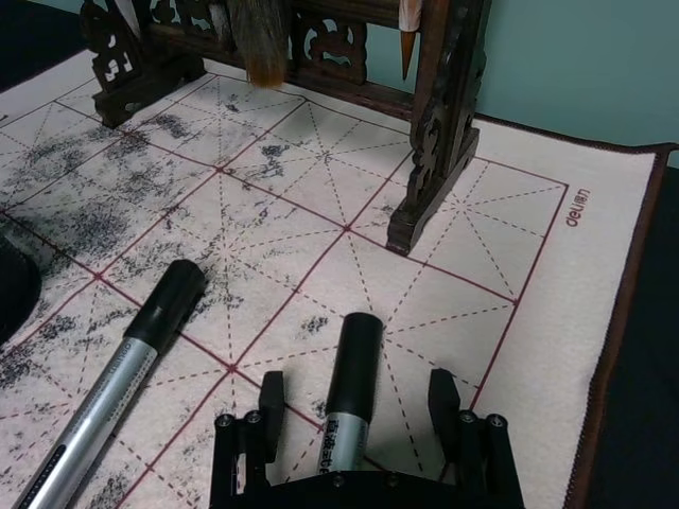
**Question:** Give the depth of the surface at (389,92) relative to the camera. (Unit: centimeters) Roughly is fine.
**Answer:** 22cm.

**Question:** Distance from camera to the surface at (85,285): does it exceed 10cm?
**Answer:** Yes.

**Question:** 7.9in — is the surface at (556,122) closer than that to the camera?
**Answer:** No.

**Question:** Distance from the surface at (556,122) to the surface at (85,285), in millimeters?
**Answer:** 312mm.

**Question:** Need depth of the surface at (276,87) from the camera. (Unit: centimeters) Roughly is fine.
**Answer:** 24cm.

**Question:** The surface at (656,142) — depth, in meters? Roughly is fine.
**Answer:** 0.26m.

